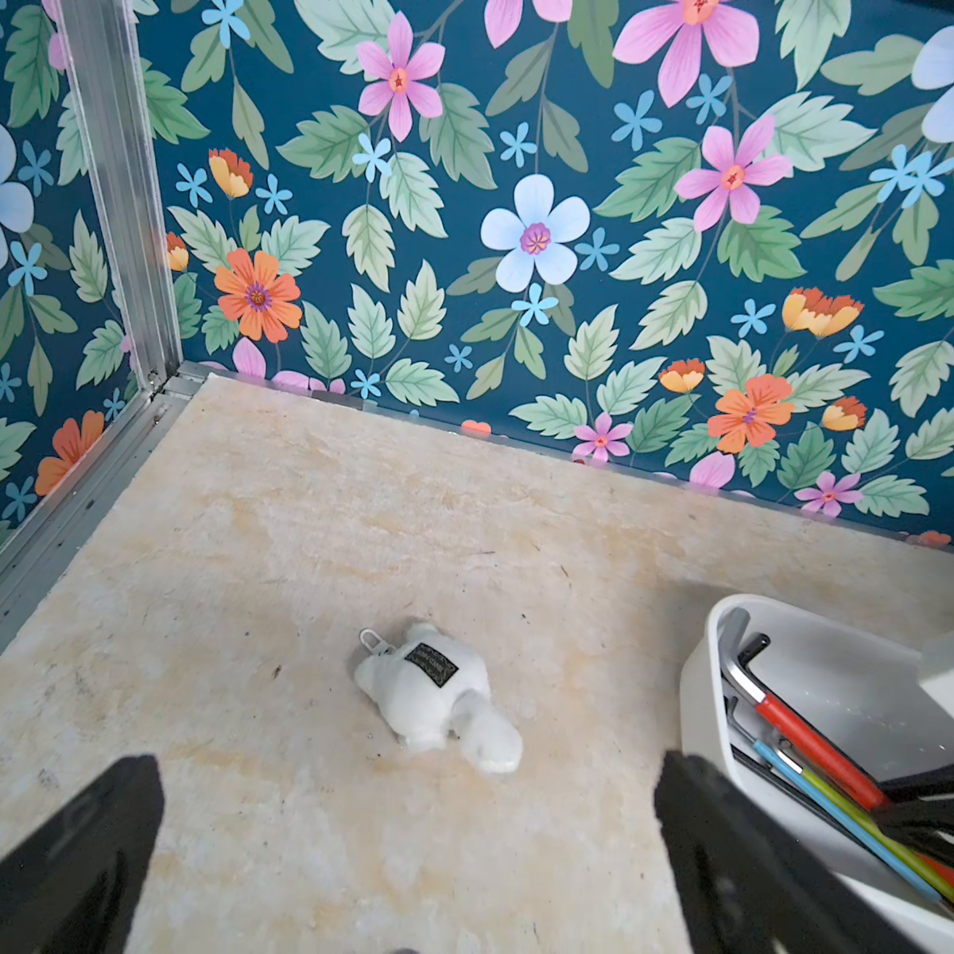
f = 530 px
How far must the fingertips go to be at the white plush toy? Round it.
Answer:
Close to 9 inches.
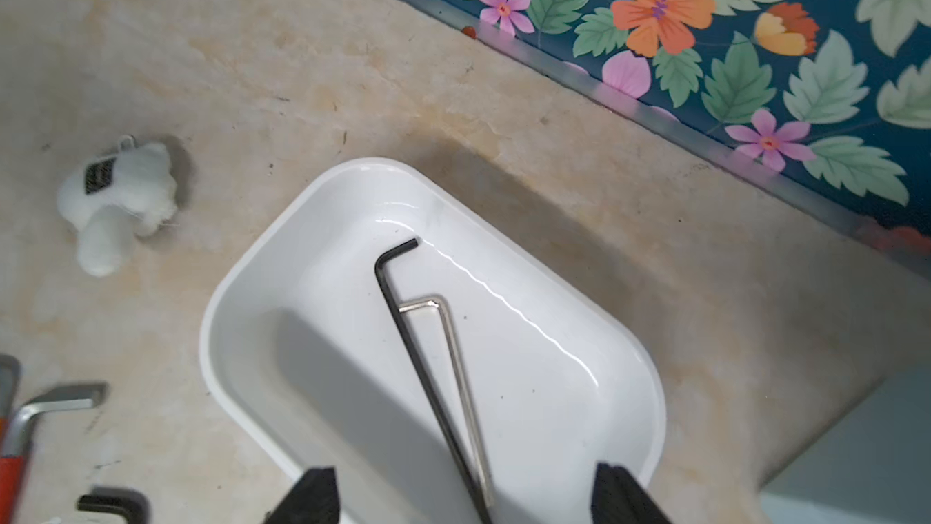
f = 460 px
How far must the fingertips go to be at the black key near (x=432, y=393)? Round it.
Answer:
Close to 8 inches.
